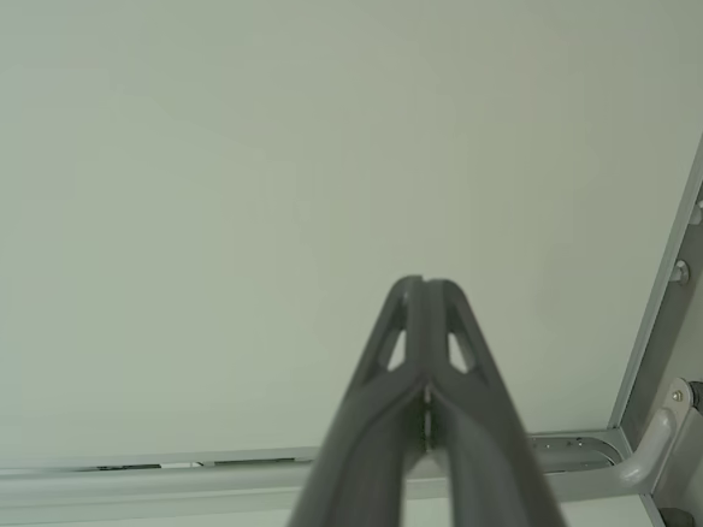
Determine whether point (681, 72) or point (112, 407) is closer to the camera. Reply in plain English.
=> Pretty sure it's point (681, 72).
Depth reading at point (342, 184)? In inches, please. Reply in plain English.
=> Maybe 27.2 in.
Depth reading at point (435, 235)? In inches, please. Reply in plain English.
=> 28.8 in, roughly.
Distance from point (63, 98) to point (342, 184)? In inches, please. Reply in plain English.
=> It comes to 12.0 in.
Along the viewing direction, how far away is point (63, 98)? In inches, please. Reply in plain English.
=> Close to 24.7 in.
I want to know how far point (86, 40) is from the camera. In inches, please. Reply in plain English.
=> Depth: 23.5 in.
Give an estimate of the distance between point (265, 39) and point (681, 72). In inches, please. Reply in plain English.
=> Just about 17.8 in.
